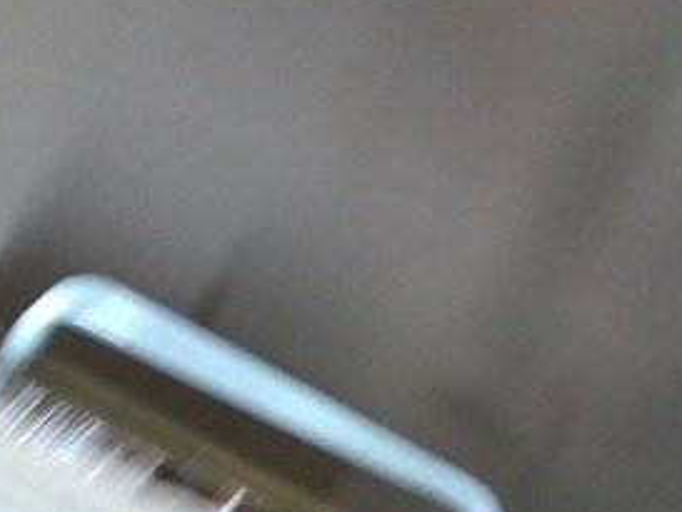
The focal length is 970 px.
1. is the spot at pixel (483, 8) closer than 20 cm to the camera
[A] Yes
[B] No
B
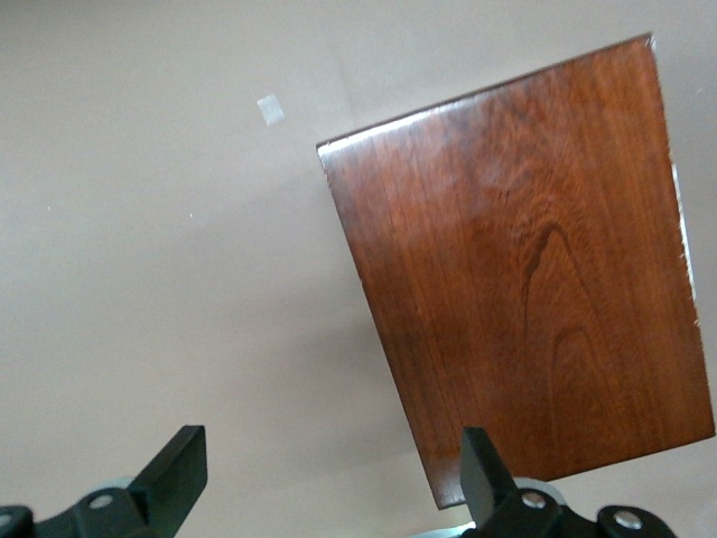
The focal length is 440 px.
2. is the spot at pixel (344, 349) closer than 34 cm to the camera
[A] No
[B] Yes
A
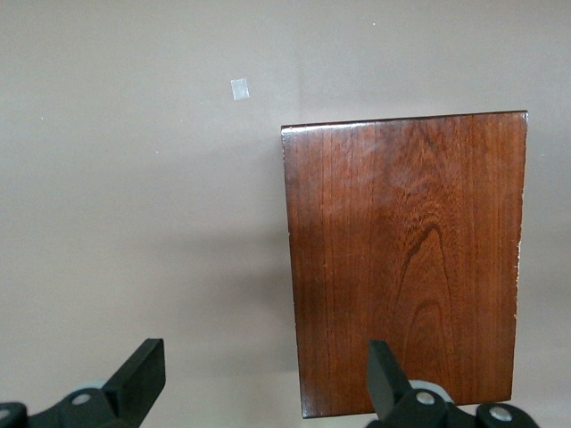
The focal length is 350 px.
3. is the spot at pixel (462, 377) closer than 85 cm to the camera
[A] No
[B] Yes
B
